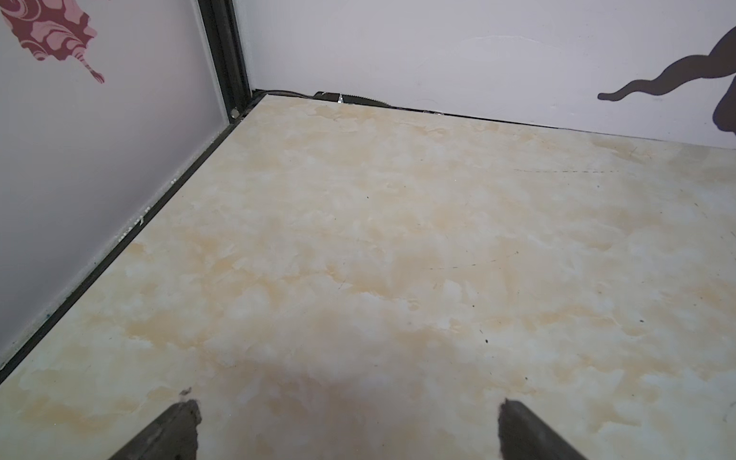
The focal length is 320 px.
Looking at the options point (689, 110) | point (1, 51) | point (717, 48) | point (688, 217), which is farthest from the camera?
point (689, 110)

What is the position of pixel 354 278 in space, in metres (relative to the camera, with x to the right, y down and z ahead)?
(-0.011, 0.033, 0.227)

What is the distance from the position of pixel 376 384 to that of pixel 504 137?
1.001ft

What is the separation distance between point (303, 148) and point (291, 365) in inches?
8.88

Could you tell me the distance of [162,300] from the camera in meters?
0.202

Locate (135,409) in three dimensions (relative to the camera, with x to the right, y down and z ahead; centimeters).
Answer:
(-12.4, 8.9, 15.6)

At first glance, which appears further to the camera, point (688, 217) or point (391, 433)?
point (688, 217)

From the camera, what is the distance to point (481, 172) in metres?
0.328

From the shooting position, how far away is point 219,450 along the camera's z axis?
0.487ft

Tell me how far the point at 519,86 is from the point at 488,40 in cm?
6.3

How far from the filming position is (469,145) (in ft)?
1.184

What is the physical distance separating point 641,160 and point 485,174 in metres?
0.173

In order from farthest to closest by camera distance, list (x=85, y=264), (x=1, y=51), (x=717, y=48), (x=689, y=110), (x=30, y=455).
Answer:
1. (x=689, y=110)
2. (x=717, y=48)
3. (x=85, y=264)
4. (x=1, y=51)
5. (x=30, y=455)

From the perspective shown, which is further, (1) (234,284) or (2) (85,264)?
(2) (85,264)

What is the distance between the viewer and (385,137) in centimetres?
36.6

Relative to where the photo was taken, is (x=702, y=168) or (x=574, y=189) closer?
(x=574, y=189)

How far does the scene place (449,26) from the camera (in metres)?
0.378

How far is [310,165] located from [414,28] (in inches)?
8.03

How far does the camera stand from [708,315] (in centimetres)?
23.0

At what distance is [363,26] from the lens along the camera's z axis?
39.1 cm

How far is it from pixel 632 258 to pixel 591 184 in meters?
0.090

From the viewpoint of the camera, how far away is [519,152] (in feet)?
1.174

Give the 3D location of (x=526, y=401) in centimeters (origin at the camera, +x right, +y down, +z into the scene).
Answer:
(8.6, 8.8, 18.0)
